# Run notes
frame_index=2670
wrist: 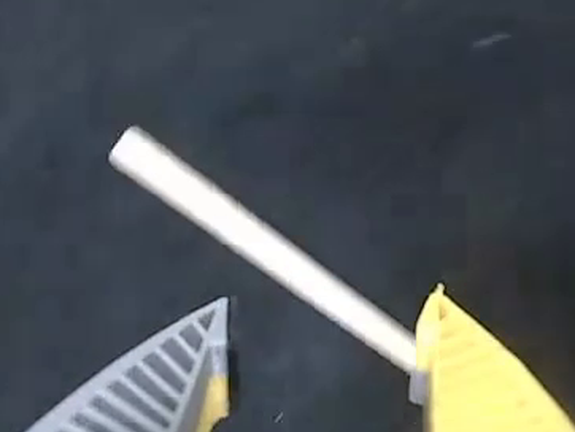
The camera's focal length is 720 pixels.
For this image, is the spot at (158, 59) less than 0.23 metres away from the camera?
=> yes
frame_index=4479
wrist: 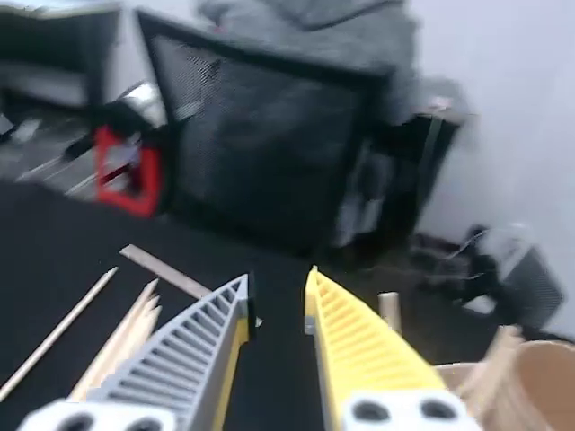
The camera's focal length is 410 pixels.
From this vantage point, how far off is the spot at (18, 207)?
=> approximately 0.493 metres
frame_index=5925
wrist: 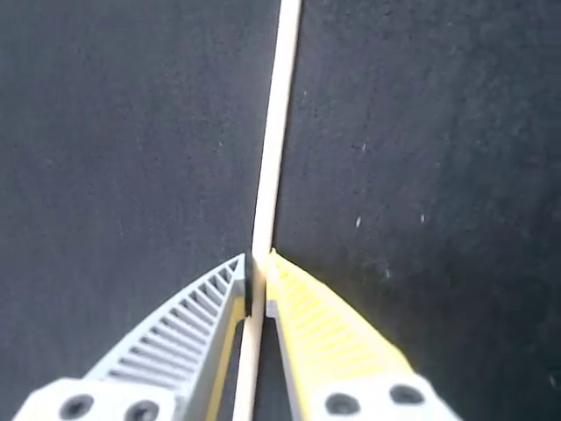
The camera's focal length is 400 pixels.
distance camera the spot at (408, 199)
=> approximately 0.128 metres
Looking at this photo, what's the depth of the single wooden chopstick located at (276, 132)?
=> approximately 0.136 metres
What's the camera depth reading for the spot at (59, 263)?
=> approximately 0.164 metres
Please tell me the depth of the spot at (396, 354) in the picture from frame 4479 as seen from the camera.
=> approximately 0.091 metres
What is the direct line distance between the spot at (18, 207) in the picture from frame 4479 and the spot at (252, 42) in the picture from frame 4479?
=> approximately 0.431 metres
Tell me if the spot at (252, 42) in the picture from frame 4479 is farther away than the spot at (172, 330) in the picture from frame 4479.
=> yes
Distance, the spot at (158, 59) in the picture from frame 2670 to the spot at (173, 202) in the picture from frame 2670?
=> approximately 0.035 metres
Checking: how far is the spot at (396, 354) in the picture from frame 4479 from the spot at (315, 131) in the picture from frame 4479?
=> approximately 0.675 metres
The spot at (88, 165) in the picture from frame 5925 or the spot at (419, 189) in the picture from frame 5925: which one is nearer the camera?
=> the spot at (419, 189) in the picture from frame 5925
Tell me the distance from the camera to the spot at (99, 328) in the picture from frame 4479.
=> approximately 0.381 metres
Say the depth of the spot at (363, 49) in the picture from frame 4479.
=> approximately 0.671 metres
